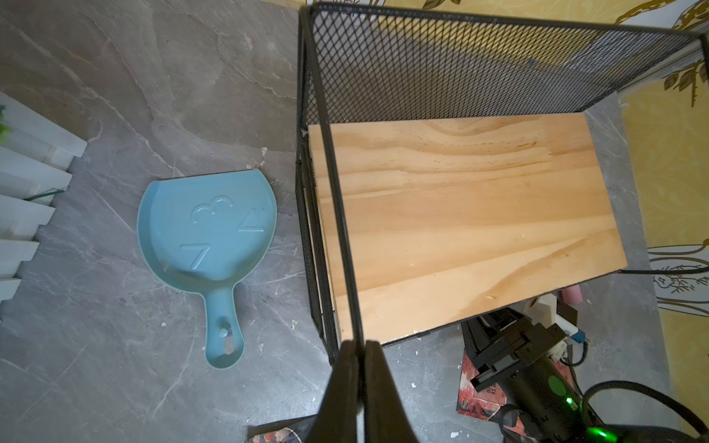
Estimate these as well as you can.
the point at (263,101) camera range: 336 millimeters.
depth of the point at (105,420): 249 millimeters.
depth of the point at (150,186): 281 millimeters.
